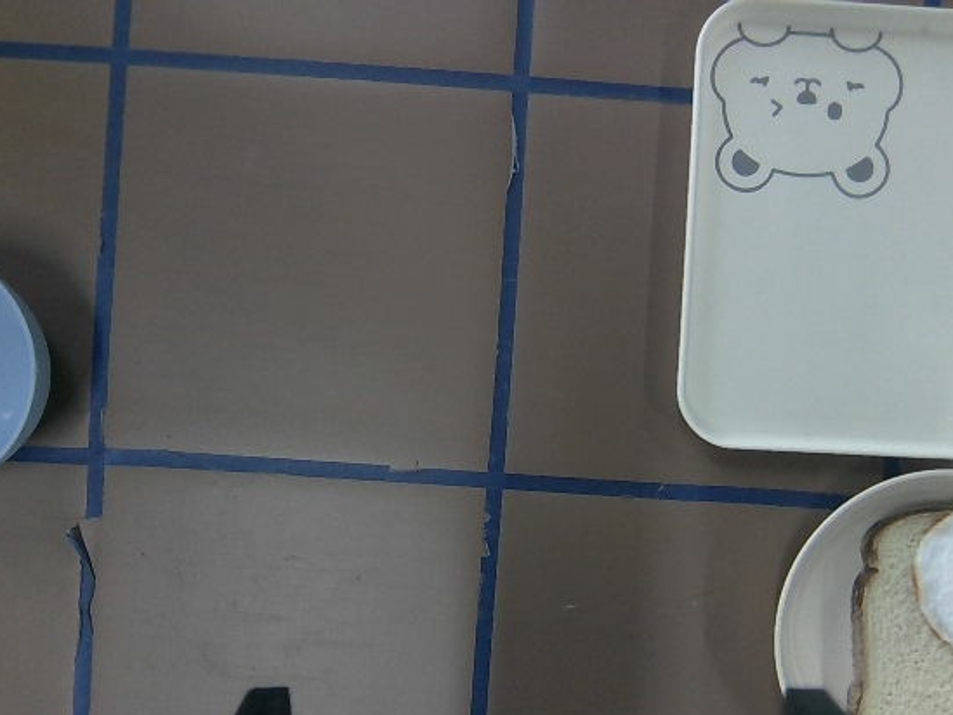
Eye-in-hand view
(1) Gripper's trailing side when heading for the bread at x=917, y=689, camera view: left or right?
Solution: left
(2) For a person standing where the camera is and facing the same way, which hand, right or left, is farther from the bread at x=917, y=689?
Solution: left
